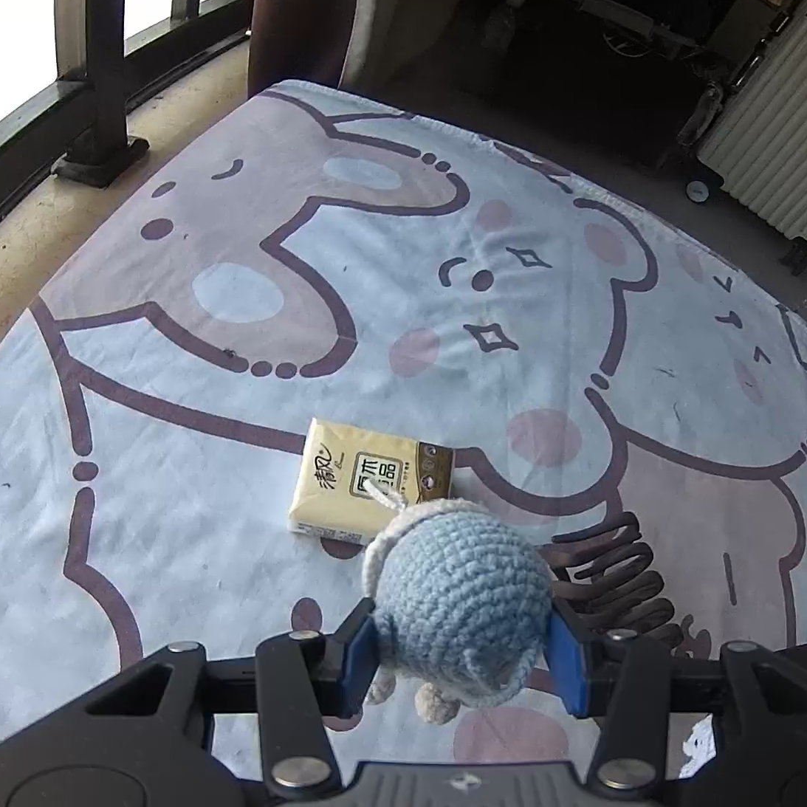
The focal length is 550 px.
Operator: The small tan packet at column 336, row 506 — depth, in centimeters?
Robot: Close to 25.0 centimeters.
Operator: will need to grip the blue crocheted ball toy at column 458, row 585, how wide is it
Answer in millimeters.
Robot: 44 millimeters, roughly.
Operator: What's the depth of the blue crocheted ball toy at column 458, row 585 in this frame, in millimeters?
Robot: The blue crocheted ball toy at column 458, row 585 sits about 128 millimeters away.
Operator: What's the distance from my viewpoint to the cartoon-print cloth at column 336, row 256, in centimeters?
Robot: That's 34.8 centimeters.
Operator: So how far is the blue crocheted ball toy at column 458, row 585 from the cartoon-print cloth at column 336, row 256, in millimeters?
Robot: 295 millimeters
